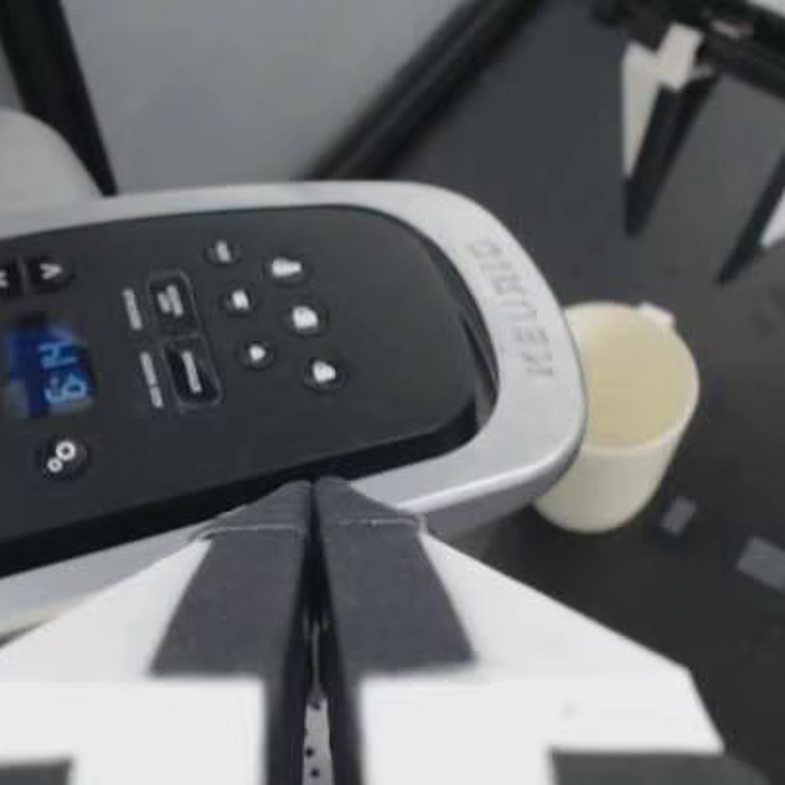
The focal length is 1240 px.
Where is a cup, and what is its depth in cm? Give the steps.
Location: (640, 369)
Endpoints: (604, 530), (640, 306)
Apparent size = √((640 - 604)² + (530 - 306)²) = 227 px
Actual size ≈ 10.5 cm
Distance from the camera = focal length · actual size / apparent size = 1240 · 10.5 / 227 = 57.4 cm
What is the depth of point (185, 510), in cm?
25.6
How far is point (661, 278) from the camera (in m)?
0.655
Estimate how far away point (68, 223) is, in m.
0.296
